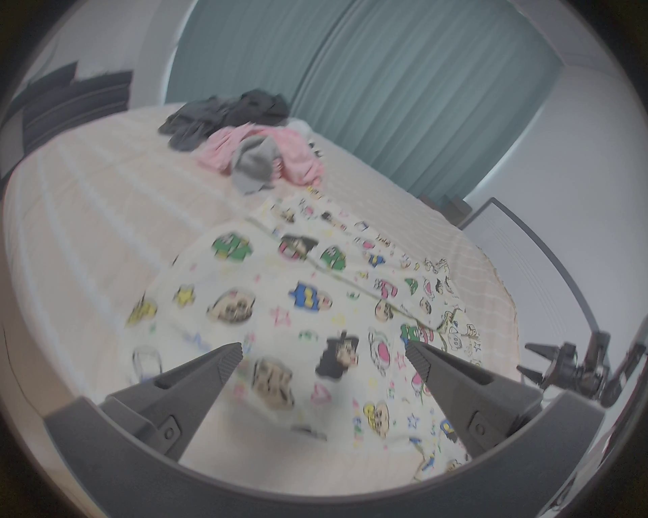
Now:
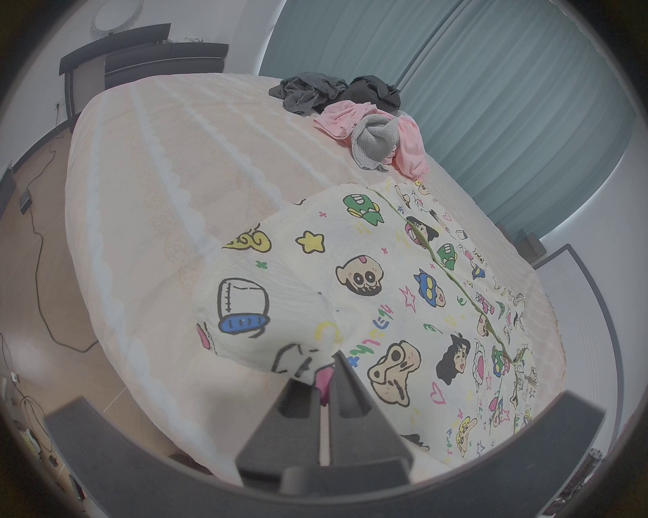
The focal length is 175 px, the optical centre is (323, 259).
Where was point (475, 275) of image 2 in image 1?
[374, 263]
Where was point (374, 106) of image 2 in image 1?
[252, 127]
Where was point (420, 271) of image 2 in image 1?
[298, 284]
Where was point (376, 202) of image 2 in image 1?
[246, 234]
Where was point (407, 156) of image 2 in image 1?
[293, 166]
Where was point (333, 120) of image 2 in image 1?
[214, 152]
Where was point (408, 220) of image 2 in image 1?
[283, 239]
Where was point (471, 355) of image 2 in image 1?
[364, 346]
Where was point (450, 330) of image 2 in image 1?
[332, 331]
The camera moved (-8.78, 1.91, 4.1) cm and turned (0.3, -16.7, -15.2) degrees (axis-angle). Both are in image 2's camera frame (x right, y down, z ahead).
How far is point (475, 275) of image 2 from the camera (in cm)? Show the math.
In image 1: (374, 263)
Lens distortion: too large to triangulate
Estimated depth ≈ 24.6 cm
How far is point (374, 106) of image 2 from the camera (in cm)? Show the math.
In image 1: (252, 127)
Lens distortion: too large to triangulate
Estimated depth ≈ 28.6 cm
